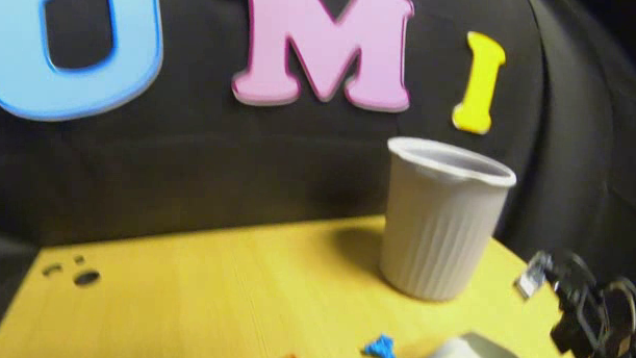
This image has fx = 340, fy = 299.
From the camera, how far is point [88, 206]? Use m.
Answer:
approx. 0.425 meters
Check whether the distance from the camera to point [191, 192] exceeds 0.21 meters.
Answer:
yes
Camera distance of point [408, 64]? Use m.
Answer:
approx. 0.575 meters
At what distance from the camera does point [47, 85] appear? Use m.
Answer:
approx. 0.329 meters
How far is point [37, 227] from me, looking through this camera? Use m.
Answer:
approx. 0.389 meters
